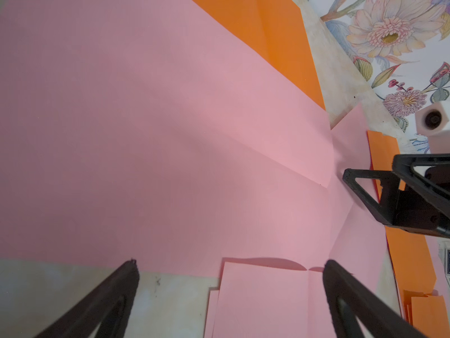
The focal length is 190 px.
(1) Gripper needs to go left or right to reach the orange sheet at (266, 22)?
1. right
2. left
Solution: 1
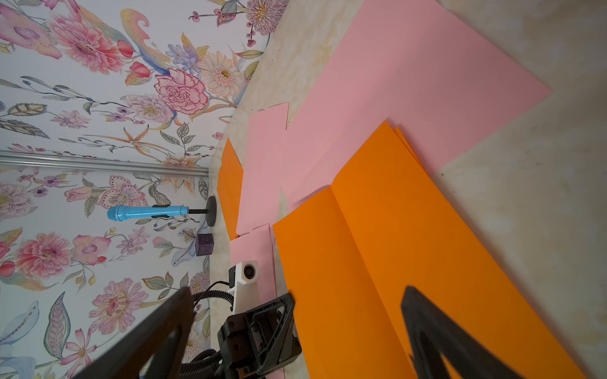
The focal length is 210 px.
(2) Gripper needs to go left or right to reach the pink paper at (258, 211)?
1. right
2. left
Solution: 2
